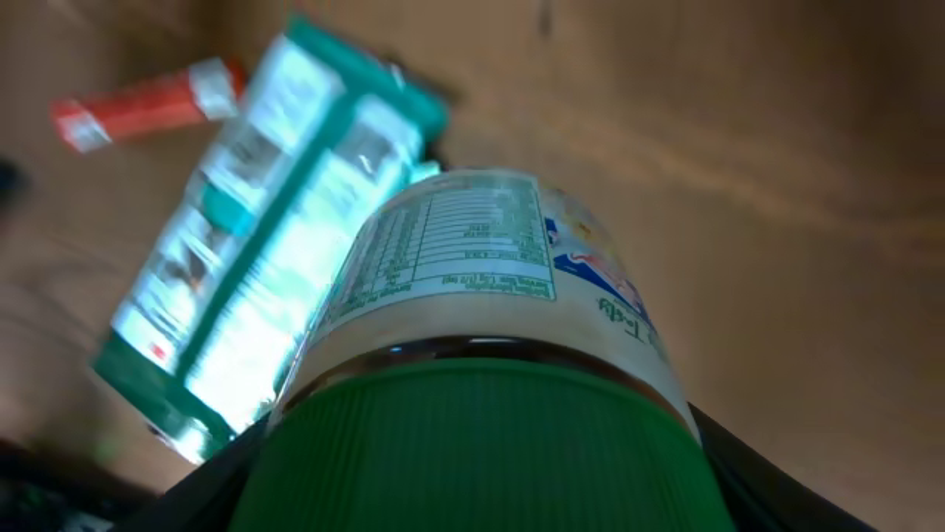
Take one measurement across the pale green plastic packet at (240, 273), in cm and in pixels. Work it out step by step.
Actual span: about 30.9 cm
Edges: (148, 422), (374, 59)
Span in the image = sqrt((374 - 148)^2 + (422 - 59)^2) = 428 px
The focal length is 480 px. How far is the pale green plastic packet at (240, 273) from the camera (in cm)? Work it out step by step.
Distance from the camera = focal length * actual span / span in the image = 480 * 30.9 / 428 = 34.7 cm
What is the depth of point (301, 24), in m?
0.343
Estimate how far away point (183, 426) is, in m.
0.341
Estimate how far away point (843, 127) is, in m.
0.312
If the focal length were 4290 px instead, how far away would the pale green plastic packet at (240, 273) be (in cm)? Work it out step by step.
Distance from the camera = focal length * actual span / span in the image = 4290 * 30.9 / 428 = 309.7 cm
